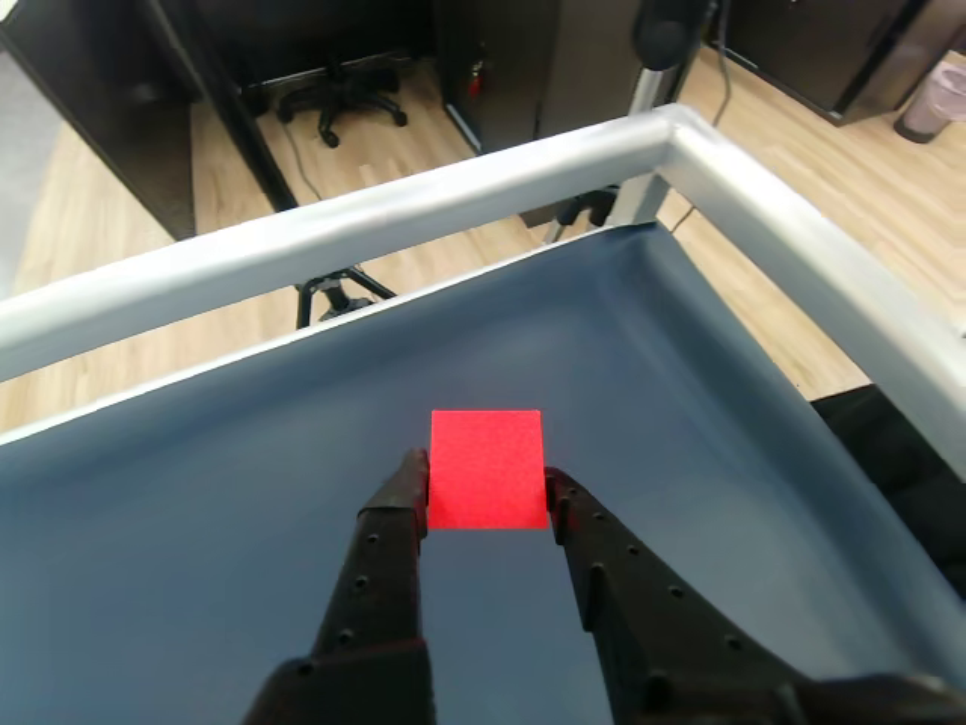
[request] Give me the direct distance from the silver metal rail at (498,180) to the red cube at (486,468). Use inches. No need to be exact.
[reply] About 7 in
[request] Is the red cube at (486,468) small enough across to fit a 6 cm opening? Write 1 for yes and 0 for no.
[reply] 1
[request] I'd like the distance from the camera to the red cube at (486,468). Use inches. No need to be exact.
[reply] About 5 in
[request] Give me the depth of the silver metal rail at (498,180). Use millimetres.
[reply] About 224 mm
